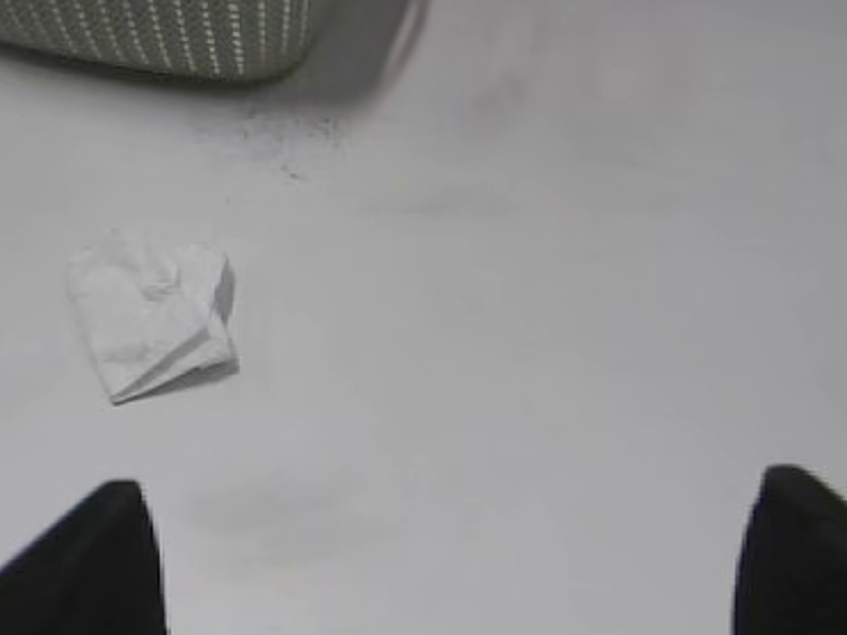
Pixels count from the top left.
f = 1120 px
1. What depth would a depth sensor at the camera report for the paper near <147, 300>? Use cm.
Approx. 40.0 cm
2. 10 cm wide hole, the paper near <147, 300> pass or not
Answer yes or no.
Yes
